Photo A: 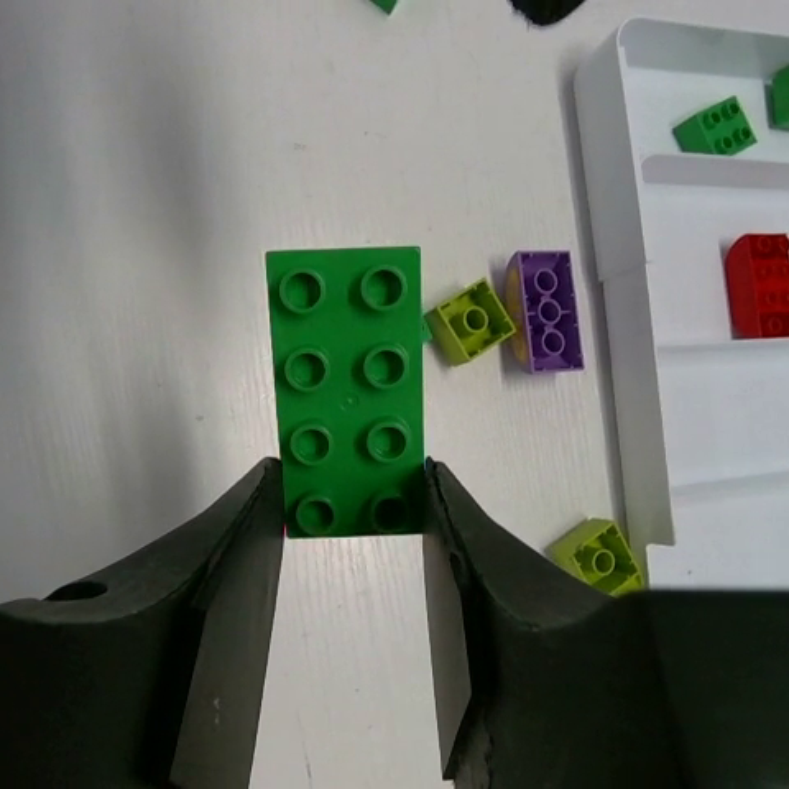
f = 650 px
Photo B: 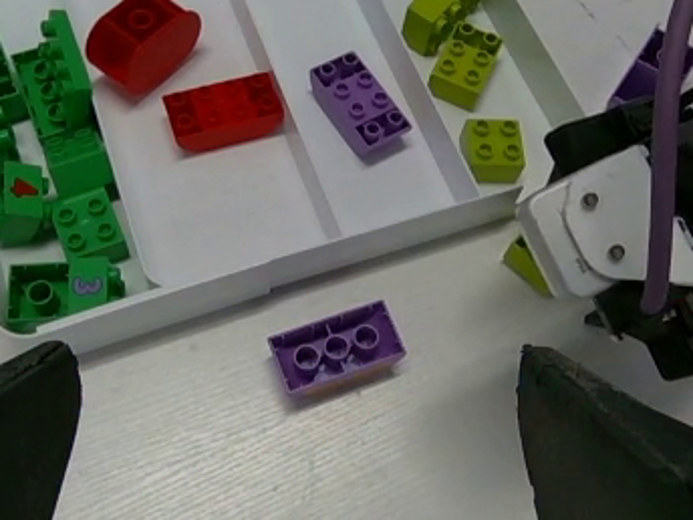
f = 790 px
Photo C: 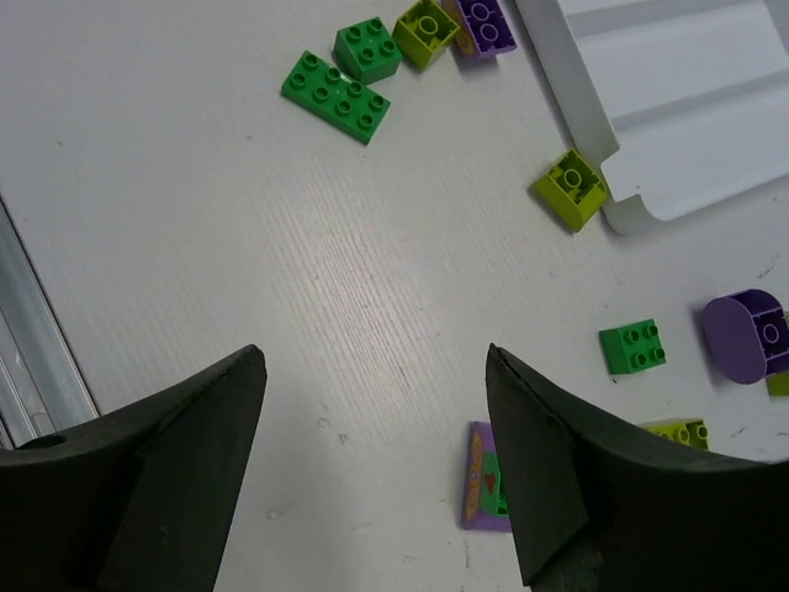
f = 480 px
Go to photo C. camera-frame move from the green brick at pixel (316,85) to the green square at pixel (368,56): 33 mm right, 20 mm up and 3 mm forward
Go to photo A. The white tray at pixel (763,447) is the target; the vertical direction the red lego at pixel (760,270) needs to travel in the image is down.
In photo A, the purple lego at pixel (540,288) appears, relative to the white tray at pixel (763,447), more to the left.
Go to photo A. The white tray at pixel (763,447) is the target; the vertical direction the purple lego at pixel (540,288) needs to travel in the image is down.
